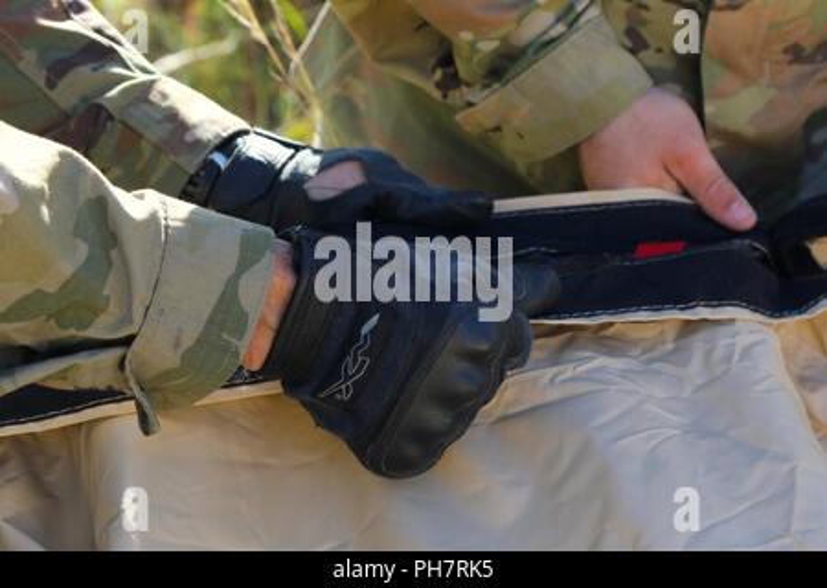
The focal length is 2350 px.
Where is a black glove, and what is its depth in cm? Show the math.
Location: (289, 204)
Opposite edges: (193, 175), (491, 208)
Size in pixels = √((491 − 193)² + (208 − 175)²) = 300 px
Real size ≈ 18.0 cm
Depth = focal length × real size / size in pixels = 2350 × 18.0 / 300 = 141.0 cm
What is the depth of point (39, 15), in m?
1.450
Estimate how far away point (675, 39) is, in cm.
147.1
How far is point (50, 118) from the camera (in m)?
1.445
